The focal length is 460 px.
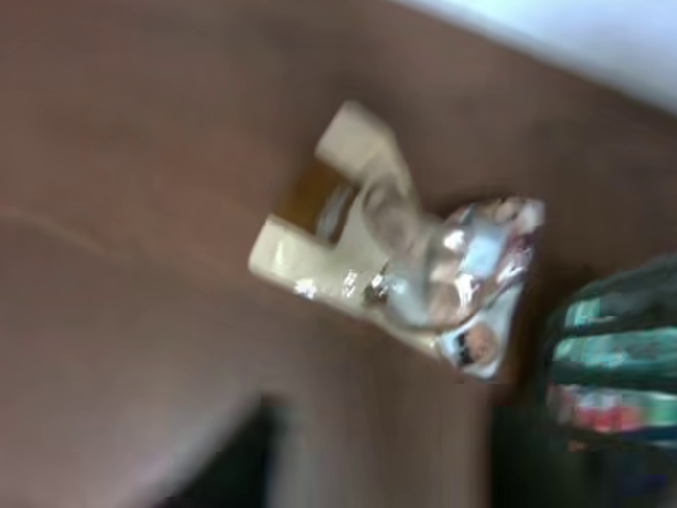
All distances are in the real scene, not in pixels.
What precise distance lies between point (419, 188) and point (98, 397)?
32.5cm

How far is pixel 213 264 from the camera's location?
395 millimetres

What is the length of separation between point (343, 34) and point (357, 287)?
0.833 ft

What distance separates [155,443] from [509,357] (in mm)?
309

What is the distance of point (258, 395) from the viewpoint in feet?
1.24

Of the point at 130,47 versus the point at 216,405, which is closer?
the point at 216,405

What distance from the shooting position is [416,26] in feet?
1.54

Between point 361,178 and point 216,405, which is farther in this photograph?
point 361,178

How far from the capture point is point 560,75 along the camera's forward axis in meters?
0.48

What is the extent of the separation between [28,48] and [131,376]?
0.993 ft

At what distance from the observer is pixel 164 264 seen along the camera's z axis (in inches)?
15.32

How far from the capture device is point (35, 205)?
385 mm

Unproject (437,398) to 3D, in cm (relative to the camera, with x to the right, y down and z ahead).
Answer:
(8.7, 12.6, 39.7)

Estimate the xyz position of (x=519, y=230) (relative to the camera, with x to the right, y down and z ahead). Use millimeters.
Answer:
(163, -21, 405)

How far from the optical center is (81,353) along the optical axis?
366 mm

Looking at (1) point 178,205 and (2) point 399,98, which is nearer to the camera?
(1) point 178,205

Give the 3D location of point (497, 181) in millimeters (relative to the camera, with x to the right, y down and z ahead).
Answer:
(157, -72, 447)

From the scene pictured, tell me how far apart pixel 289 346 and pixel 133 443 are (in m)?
0.14

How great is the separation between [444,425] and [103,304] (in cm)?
30.3

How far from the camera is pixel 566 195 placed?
45.5 cm

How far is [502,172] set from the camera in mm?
450
